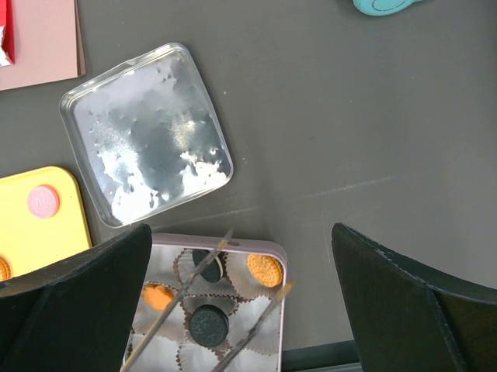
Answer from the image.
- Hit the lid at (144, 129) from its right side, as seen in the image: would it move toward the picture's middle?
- no
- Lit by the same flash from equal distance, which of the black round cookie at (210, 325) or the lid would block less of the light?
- the black round cookie
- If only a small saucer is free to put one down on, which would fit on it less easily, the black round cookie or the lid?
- the lid
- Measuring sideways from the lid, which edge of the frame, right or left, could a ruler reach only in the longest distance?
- right
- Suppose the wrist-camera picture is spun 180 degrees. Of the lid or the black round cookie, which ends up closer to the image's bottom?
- the lid
